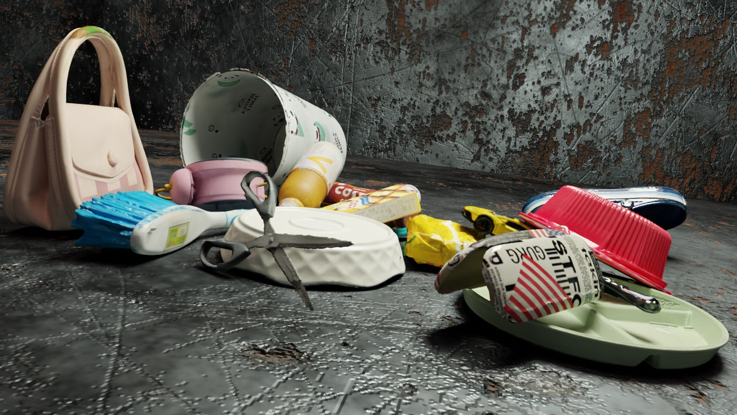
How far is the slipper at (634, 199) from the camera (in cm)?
87.4
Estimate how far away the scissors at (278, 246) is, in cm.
49.7
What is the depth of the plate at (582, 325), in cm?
49.3
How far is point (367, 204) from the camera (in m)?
0.728
